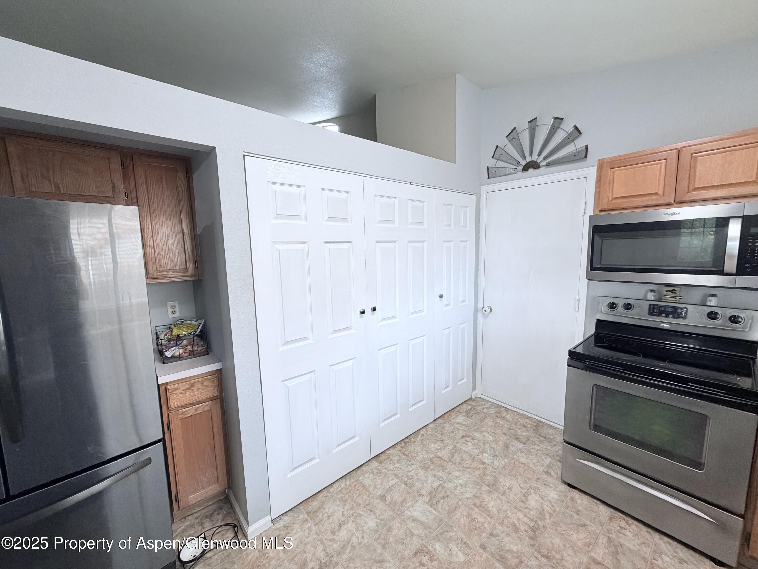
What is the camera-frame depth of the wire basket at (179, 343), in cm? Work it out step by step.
Edge pixels: (156, 344), (208, 344)
Real size across the view ~ 33.7 cm
Size in pixels = 208 - 156 = 52 px
Focal length ~ 310 px
Depth = focal length * real size / size in pixels = 310 * 33.7 / 52 = 200.9 cm
